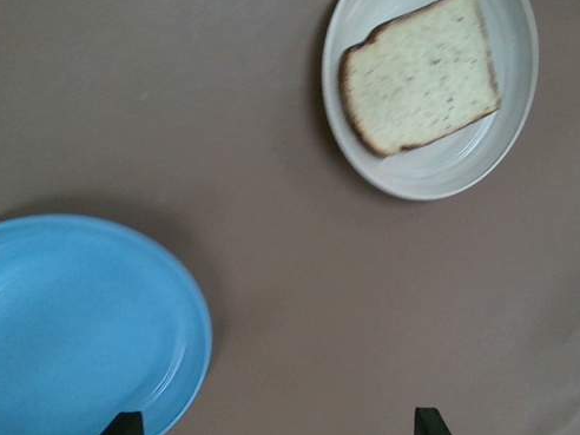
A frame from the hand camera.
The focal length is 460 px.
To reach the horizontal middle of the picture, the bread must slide left.
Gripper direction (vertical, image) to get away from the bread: down.
